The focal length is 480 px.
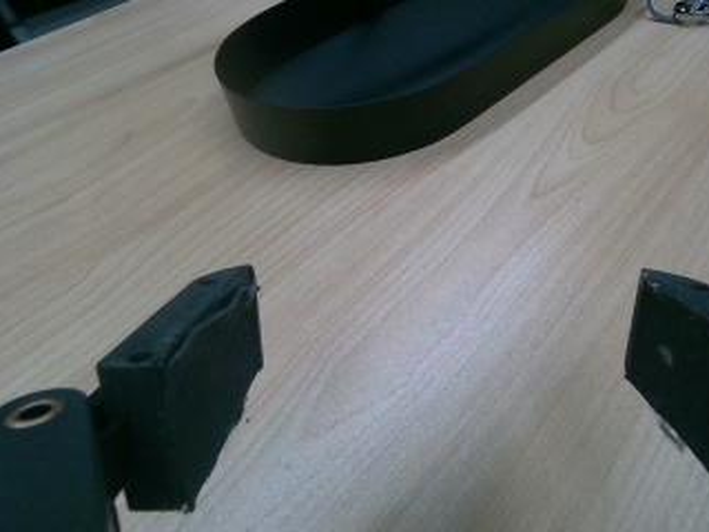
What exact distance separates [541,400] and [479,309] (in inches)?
1.47

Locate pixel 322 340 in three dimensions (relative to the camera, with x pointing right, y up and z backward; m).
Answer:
(-0.011, -0.026, -0.167)

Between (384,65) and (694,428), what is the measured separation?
0.269m

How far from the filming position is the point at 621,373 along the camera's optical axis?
0.137 metres

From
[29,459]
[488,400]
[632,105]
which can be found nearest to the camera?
[29,459]

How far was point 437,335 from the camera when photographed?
0.520 ft

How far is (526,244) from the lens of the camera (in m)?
0.177

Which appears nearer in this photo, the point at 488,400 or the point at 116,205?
the point at 488,400

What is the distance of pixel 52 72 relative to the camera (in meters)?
0.383

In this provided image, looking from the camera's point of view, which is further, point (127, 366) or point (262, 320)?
point (262, 320)

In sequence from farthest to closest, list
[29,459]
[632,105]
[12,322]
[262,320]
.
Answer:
[632,105] > [12,322] > [262,320] > [29,459]

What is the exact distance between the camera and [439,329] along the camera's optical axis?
16.0cm

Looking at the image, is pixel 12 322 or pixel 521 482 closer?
pixel 521 482

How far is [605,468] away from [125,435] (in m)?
0.115

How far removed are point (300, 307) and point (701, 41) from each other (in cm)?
26.7

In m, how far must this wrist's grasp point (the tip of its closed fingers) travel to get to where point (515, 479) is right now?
0.056

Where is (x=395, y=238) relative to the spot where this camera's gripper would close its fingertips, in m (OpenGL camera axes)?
(-0.003, 0.019, -0.081)

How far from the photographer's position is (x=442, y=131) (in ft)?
0.756

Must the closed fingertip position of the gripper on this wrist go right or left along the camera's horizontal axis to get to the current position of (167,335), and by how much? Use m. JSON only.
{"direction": "left", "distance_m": 0.047}

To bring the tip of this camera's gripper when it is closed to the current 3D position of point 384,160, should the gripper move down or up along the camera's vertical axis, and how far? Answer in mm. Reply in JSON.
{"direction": "up", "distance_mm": 58}

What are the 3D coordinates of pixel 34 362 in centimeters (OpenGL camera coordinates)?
(-11.7, -3.5, -18.6)

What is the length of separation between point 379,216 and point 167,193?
0.111 meters

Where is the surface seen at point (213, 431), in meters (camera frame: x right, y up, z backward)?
(-0.023, -0.027, -0.081)

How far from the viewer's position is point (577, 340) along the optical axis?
0.483 ft

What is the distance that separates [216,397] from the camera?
8.1 centimetres

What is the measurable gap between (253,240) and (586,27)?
0.747 ft

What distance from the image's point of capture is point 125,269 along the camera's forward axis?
0.212 meters
